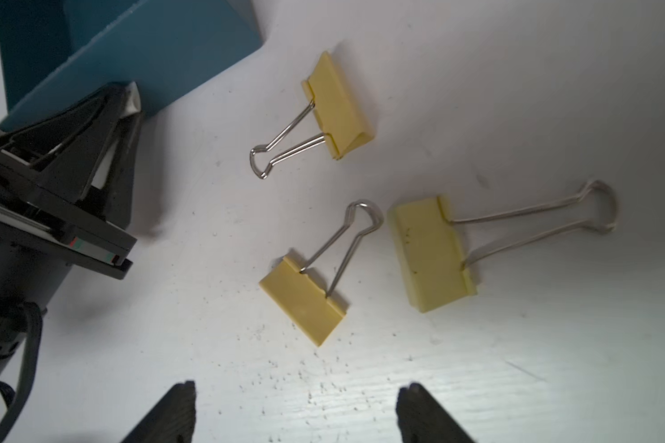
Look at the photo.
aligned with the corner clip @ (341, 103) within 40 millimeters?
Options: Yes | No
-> No
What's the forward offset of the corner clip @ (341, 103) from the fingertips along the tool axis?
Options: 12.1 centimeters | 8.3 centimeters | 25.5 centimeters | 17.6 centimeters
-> 12.1 centimeters
